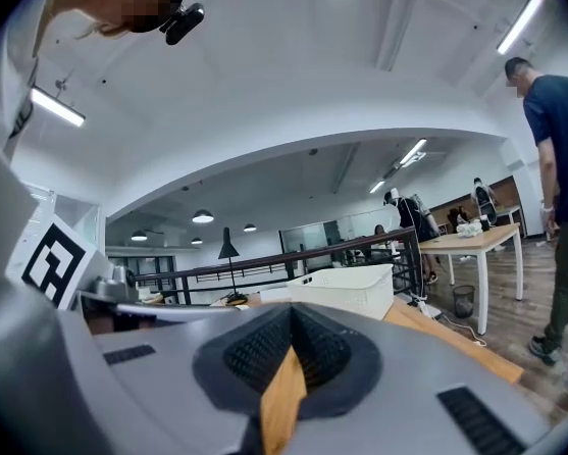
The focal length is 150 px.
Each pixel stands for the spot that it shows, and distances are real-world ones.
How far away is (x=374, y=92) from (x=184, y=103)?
2914 millimetres

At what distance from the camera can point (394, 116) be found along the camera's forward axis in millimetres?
1384

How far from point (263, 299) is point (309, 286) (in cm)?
49.7

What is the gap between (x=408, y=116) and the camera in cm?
134.9

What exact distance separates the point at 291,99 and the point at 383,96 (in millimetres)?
1304

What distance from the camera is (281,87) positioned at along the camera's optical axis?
1699mm

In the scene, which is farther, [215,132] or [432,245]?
[215,132]

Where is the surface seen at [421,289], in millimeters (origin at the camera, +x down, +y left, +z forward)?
(632, -1380, 1156)

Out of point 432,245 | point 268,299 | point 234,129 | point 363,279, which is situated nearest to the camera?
point 363,279

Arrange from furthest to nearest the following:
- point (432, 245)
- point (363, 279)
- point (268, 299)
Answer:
point (432, 245)
point (268, 299)
point (363, 279)

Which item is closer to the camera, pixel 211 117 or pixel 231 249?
pixel 231 249

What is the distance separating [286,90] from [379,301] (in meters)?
2.493

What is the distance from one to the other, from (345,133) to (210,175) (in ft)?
5.559

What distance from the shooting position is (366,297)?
1.114ft

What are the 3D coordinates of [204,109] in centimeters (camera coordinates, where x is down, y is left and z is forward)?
(-176.0, 121.4, 183.2)

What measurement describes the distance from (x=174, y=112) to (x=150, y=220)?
4.114 metres

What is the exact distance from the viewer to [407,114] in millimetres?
1358

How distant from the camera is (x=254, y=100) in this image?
1.733m

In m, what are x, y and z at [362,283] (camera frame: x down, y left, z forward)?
(0.233, -0.324, 0.573)

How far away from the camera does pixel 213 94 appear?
5.897 ft

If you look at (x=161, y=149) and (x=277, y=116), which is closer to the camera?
(x=277, y=116)

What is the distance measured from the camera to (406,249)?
4.245 ft

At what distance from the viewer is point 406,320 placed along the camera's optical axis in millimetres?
324
